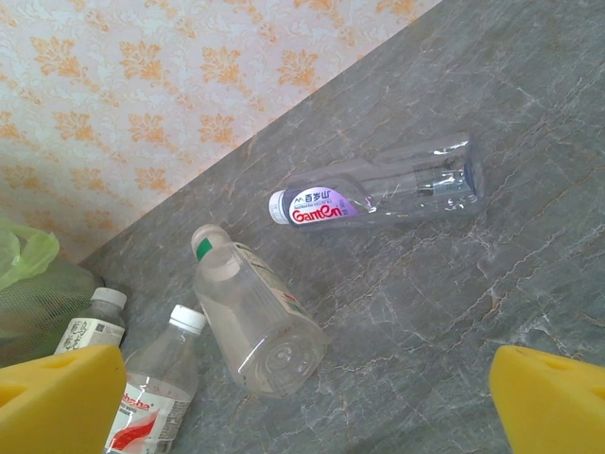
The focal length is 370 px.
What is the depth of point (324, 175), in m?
0.301
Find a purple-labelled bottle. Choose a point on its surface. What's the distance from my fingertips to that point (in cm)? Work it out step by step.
Where the fingertips would meet: pixel (307, 363), depth ~ 9.3 cm
Purple-labelled bottle: pixel (429, 180), depth ~ 25.0 cm
Forward = object depth - fingertip depth = 25.0 - 9.3 = 15.7 cm
Right of the fingertips ~ 8.3 cm
Down from the fingertips ~ -6.5 cm
Distance = sqrt(forward**2 + right**2 + down**2) = sqrt(15.7**2 + 8.3**2 + (-6.5)**2) = 18.9 cm
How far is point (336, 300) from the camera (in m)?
0.300
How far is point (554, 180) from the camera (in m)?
0.243
